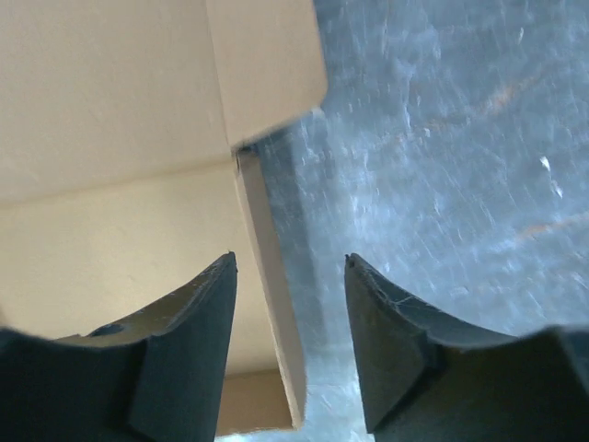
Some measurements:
Find the depth of the point at (x=303, y=255). I need it in cm.
=> 27.3
Depth reading at the point at (x=331, y=333)? I need it in cm.
=> 29.3
Next, the distance between the point at (x=580, y=196) and the point at (x=584, y=305). I need it in cm.
=> 9.0
